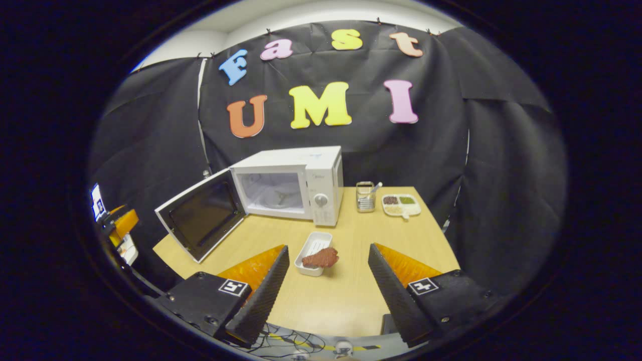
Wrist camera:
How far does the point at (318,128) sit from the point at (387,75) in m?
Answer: 0.569
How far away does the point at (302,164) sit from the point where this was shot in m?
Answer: 0.486
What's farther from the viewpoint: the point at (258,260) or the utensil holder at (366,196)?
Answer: utensil holder at (366,196)
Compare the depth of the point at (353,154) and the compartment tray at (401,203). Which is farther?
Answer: point at (353,154)
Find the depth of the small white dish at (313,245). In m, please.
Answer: 0.449
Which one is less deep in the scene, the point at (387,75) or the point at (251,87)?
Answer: point at (387,75)
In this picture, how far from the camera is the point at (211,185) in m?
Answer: 0.462
